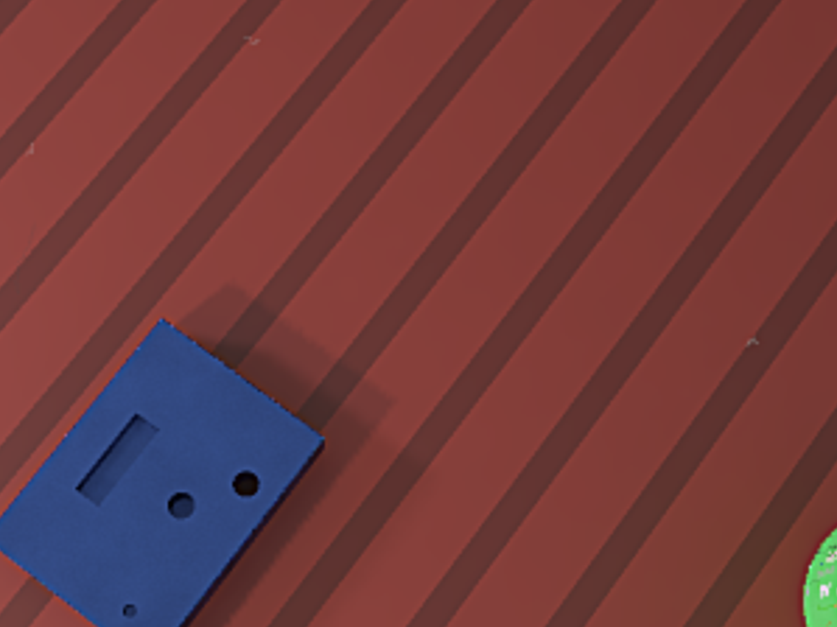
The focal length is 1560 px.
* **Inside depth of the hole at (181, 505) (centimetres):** 1.3
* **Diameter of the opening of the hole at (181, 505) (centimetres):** 0.9
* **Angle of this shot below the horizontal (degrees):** 74
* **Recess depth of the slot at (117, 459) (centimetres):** 0.7
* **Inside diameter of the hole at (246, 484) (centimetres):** 0.9
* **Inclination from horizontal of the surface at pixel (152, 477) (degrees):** 0
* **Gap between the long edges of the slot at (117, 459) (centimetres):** 1.0
